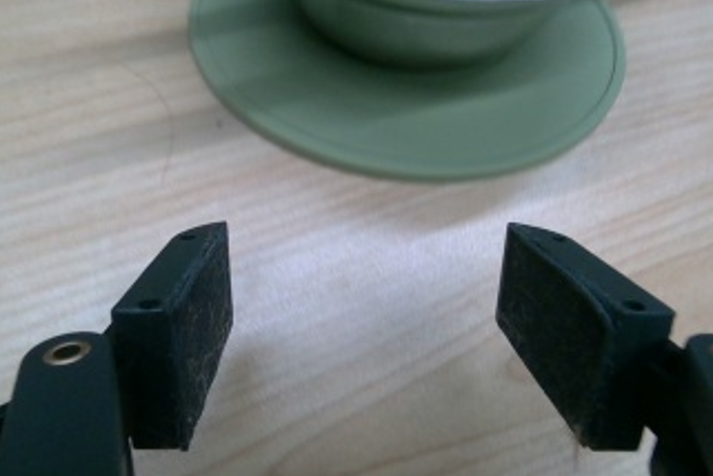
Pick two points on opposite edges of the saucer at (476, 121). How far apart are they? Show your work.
Physical size ~ 14.2 cm
Edges: (197, 58), (617, 97)
Size in pixels = sqrt((617 - 197)**2 + (97 - 58)**2) = 422 px
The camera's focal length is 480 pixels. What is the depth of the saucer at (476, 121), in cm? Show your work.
Distance = focal length * physical size / size in pixels = 480 * 14.2 / 422 = 16.2 cm
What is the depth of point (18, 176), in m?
0.139
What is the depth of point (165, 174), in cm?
14.2
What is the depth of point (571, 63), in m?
0.168
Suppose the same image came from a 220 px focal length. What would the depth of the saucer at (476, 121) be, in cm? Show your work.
Distance = focal length * physical size / size in pixels = 220 * 14.2 / 422 = 7.4 cm
